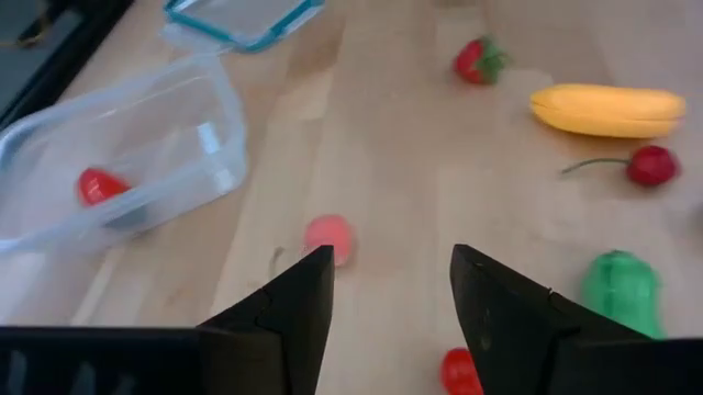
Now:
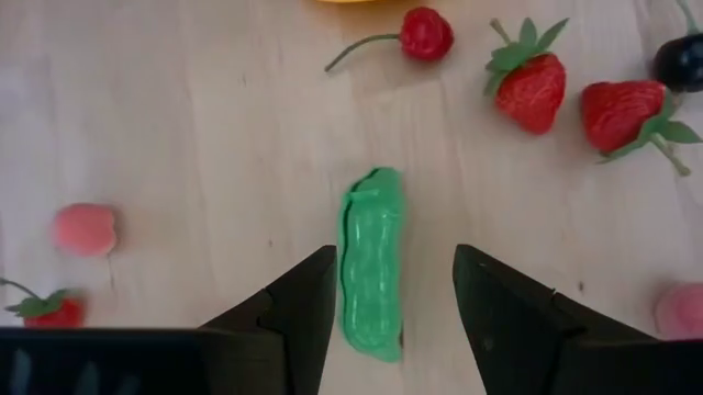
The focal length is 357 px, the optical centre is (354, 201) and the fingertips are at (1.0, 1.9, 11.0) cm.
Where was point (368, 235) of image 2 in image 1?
[633, 294]
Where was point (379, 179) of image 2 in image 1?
[628, 254]
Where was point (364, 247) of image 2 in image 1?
[631, 302]
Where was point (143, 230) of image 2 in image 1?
[375, 255]
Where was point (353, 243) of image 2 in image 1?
[620, 297]
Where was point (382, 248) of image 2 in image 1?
[650, 307]
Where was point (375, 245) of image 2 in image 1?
[641, 302]
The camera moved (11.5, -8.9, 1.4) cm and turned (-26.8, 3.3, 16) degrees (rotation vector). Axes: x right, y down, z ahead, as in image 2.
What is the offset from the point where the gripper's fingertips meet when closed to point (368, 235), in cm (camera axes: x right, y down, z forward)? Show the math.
Match in image 1: (633, 294)
Lens distortion: small
Corrected for the turn = (633, 294) rotated by (26.8, -3.3, -16) degrees = (602, 47)
Shift in x = 602 − 368 = 234 px
Pixels from centre = 602 − 354 = 248 px
Depth = (focal length × move right − pixels from centre × move ahead) / shift = (357 × 11.5 − 248 × 1.4) / 234 = (4105.5 − 347.2) / 234 = 3758.3 / 234 = 16.1 cm
Right of the camera = (x − centre x) × depth / focal length = (368 − 354) × 16.1 / 357 = 0.6 cm
Down from the camera = (y − centre y) × depth / focal length = (235 − 201) × 16.1 / 357 = 1.5 cm
Offset = (right, down, depth) − fingertips = (0.6, 1.5, 16.1) − (1.0, 1.9, 11.0) = (-0.4, -0.4, 5.1) cm
Between the fingers? no
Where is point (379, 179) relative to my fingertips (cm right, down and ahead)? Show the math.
Match in image 1: (628, 254)
Lens distortion: small
Corrected for the turn = (628, 254) rotated by (26.8, -3.3, -16) degrees = (600, 5)
Shift in x = 600 − 379 = 221 px
Pixels from centre = 600 − 354 = 246 px
Depth = (focal length × move right − pixels from centre × move ahead) / shift = (357 × 11.5 − 246 × 1.4) / 221 = (4105.5 − 344.4) / 221 = 3761.1 / 221 = 17.0 cm
Right of the camera = (x − centre x) × depth / focal length = (379 − 354) × 17.0 / 357 = 1.2 cm
Down from the camera = (y − centre y) × depth / focal length = (179 − 201) × 17.0 / 357 = -1.0 cm
Offset = (right, down, depth) − fingertips = (1.2, -1.0, 17.0) − (1.0, 1.9, 11.0) = (0.2, -2.9, 6.0) cm
Between the fingers? no
